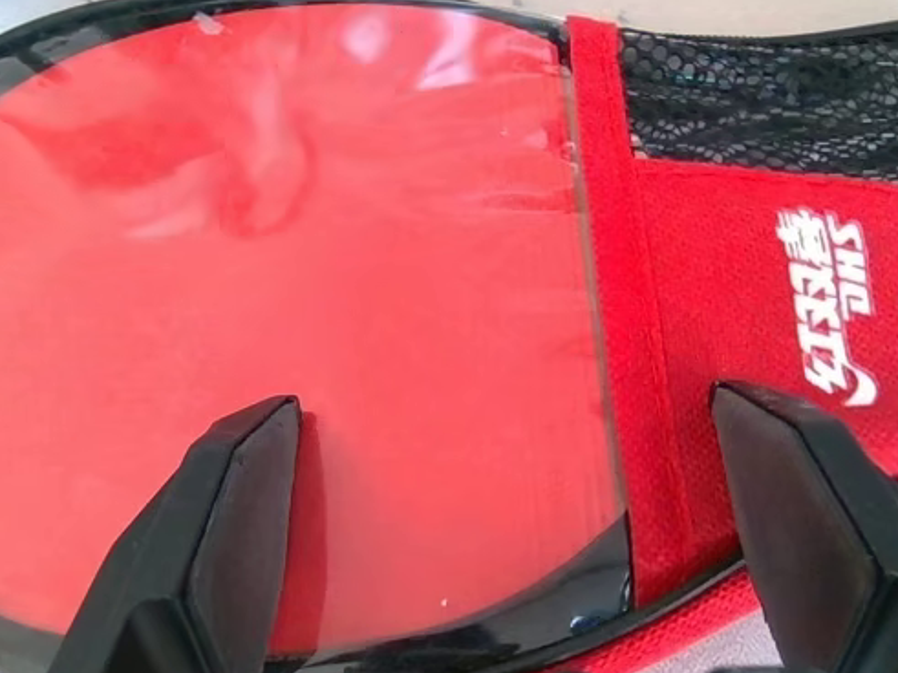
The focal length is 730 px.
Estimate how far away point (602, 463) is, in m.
0.12
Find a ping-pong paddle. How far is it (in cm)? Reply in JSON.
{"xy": [236, 297], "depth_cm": 14.3}
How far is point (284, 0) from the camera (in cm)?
17.7
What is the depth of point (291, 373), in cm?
13.5
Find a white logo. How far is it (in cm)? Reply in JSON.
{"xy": [829, 304], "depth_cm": 13.8}
